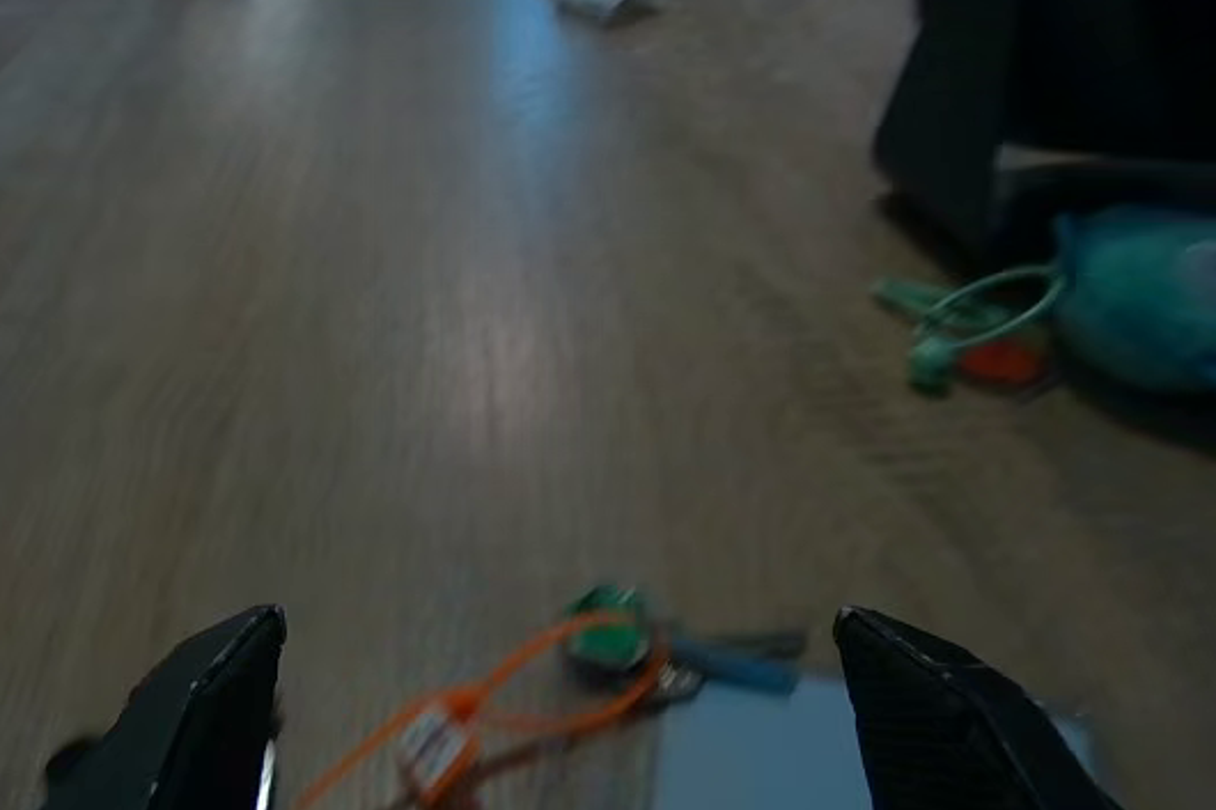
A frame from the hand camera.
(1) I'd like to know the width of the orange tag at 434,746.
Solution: 1.5 cm
